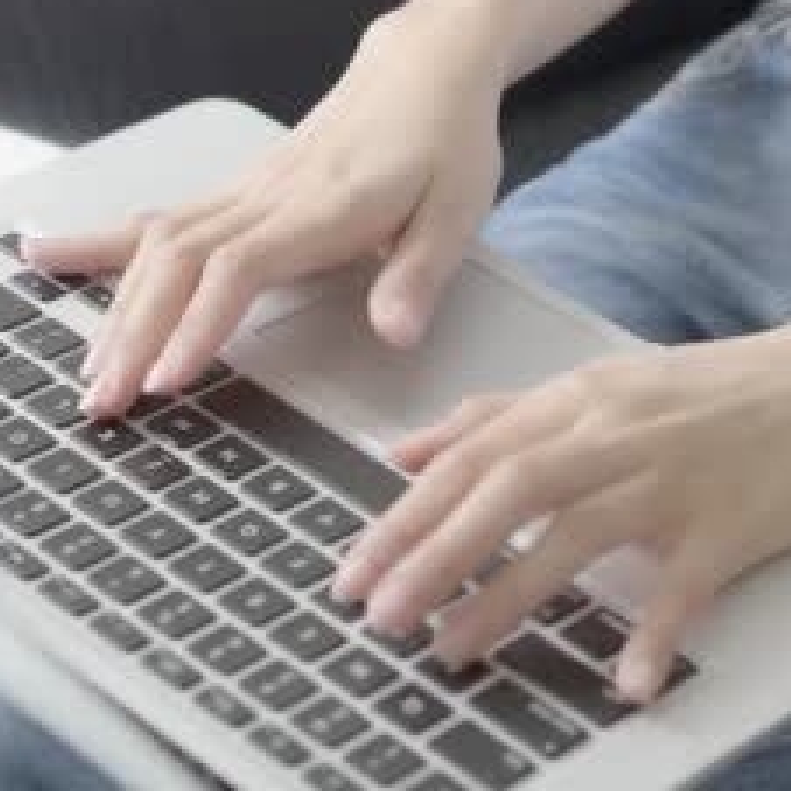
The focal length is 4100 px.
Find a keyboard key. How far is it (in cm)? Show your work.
Pixel: (306, 446)
Edges: (208, 393), (393, 498)
Span in the image = sqrt((393 - 208)^2 + (498 - 393)^2) = 213 px
Physical span: about 7.0 cm
Distance from the camera = focal length * physical span / span in the image = 4100 * 7.0 / 213 = 134.7 cm
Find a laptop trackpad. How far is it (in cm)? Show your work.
Pixel: (439, 365)
Edges: (253, 348), (624, 341)
Span in the image = sqrt((624 - 253)^2 + (348 - 341)^2) = 371 px
Physical span: about 12.6 cm
Distance from the camera = focal length * physical span / span in the image = 4100 * 12.6 / 371 = 139.2 cm
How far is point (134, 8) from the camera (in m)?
1.867
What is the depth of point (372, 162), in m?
1.452
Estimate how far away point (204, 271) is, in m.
1.392
